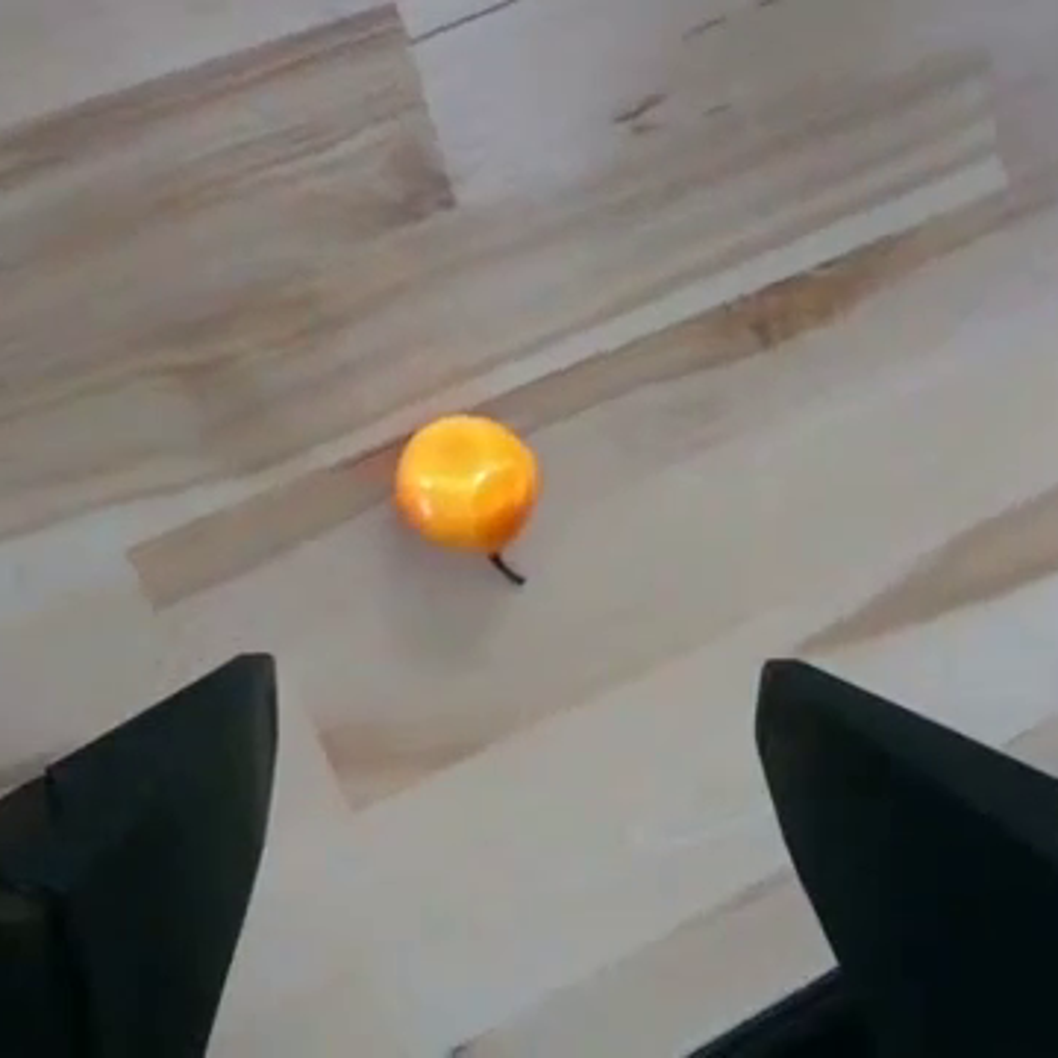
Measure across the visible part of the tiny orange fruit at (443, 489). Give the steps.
Actual size ≈ 3.1 cm
Opposite edges: (393, 481), (529, 505)
Apparent size = √((529 - 393)² + (505 - 481)²) = 138 px
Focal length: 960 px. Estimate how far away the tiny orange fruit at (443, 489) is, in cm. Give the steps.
Distance = focal length · actual size / apparent size = 960 · 3.1 / 138 = 21.6 cm
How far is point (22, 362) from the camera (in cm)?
19.7
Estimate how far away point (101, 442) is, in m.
0.206
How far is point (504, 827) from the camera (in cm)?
26.7
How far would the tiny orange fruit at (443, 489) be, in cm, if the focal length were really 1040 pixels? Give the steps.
Distance = focal length · actual size / apparent size = 1040 · 3.1 / 138 = 23.4 cm
